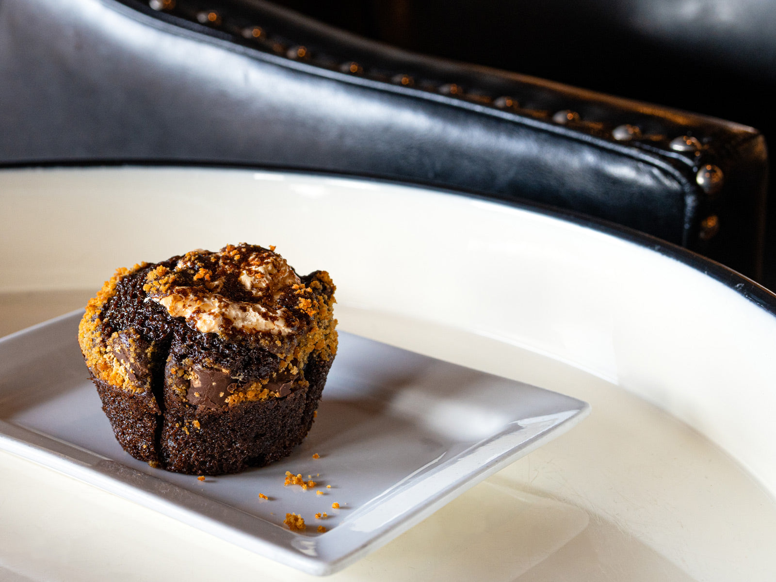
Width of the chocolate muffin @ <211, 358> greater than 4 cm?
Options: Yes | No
Yes
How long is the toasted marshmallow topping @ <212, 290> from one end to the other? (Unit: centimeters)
5 cm
